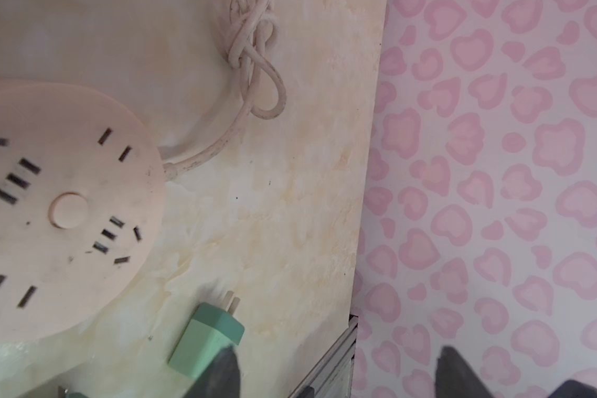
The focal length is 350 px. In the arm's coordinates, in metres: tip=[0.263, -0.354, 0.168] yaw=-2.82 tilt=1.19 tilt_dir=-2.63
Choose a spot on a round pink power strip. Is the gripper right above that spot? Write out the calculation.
Round pink power strip: at (9, 201)
Where the gripper would land: (40, 266)
Offset right in the image ~ -0.004 m
Offset up in the image ~ 0.028 m
Image right, in the arm's axes = (cos(yaw), sin(yaw)) = (cos(-2.82), sin(-2.82)) = (-0.949, -0.316)
Image up, in the arm's axes = (-sin(yaw), cos(yaw)) = (0.316, -0.949)
Move = offset right * image right + offset up * image up = -0.004 * (-0.949, -0.316) + 0.028 * (0.316, -0.949) = (0.013, -0.025) m
Target = tip + move = (0.263, -0.354) + (0.013, -0.025) = (0.276, -0.379) m
Length of the move = sqrt(0.013**2 + (-0.025)**2) = 0.028 m
Lined up (within 0.02 m)? 0.028 >= 0.02, so no
